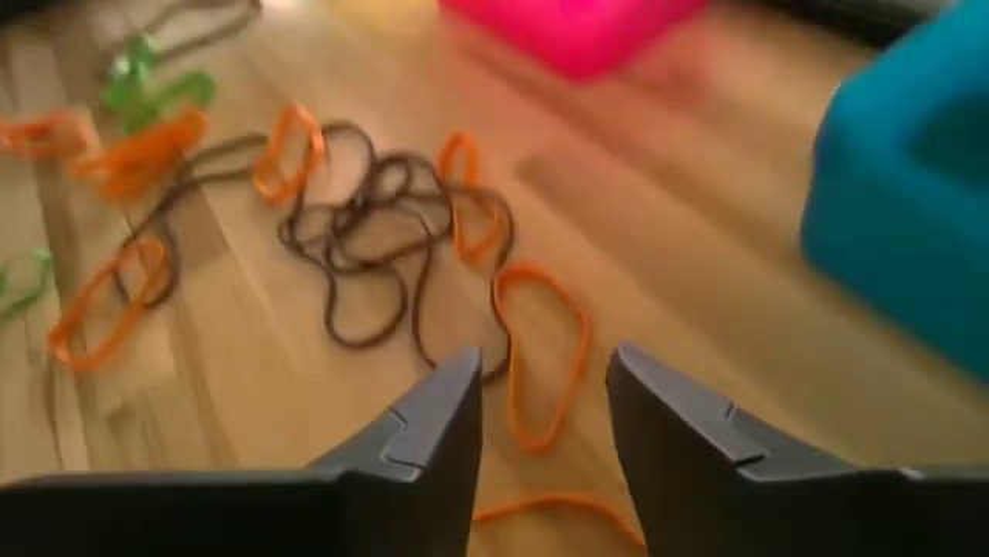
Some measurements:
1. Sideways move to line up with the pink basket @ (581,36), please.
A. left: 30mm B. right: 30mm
B. right: 30mm
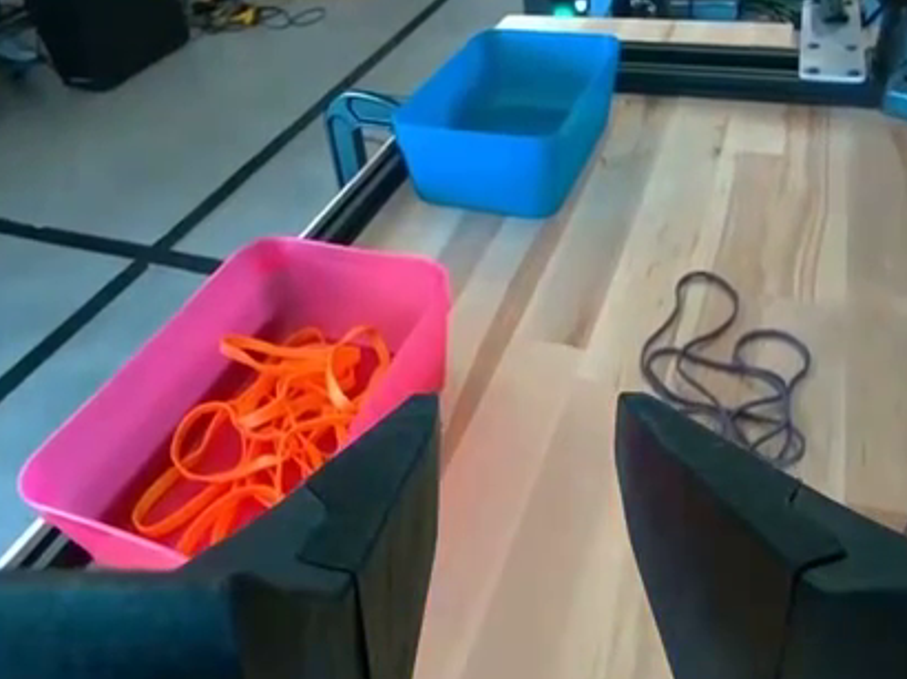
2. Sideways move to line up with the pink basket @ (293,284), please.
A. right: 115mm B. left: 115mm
B. left: 115mm
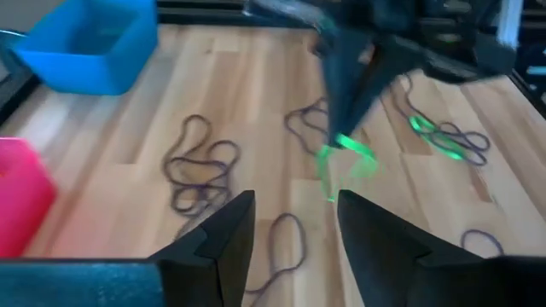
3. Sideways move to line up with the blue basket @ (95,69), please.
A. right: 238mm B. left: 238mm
B. left: 238mm
